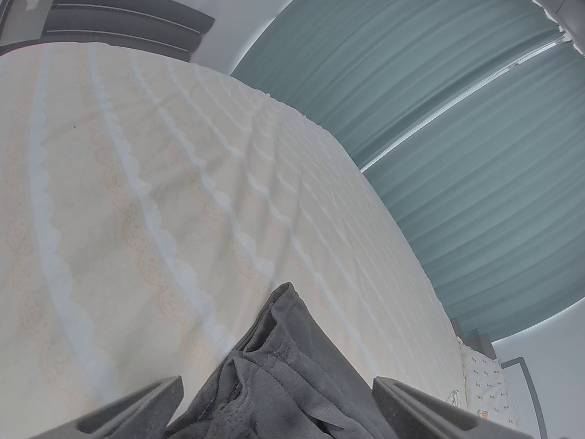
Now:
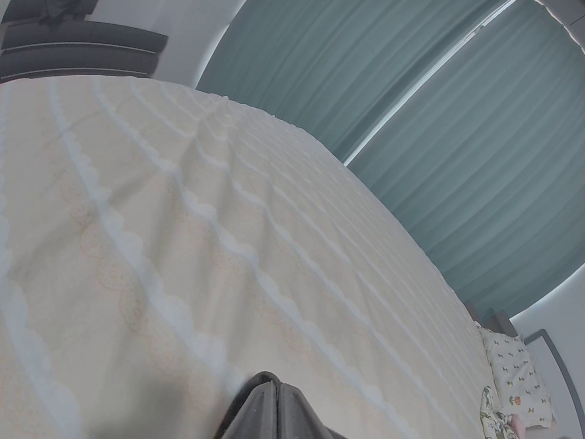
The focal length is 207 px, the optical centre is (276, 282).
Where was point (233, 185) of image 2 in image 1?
[277, 175]
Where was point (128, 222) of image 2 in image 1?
[218, 185]
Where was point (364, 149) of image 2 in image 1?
[381, 160]
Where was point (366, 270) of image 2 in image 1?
[361, 257]
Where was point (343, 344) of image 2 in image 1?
[338, 295]
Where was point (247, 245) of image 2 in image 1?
[285, 217]
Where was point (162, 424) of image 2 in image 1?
[239, 296]
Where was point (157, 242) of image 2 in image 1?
[236, 201]
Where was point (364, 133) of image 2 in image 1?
[383, 145]
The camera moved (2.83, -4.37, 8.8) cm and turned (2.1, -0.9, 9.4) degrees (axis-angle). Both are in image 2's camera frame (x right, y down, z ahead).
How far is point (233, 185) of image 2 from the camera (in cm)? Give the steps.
Same point in image 1: (277, 175)
Lens distortion: too large to triangulate
Depth ≈ 22.0 cm
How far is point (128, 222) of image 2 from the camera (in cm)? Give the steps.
Same point in image 1: (218, 185)
Lens distortion: too large to triangulate
Depth ≈ 12.1 cm
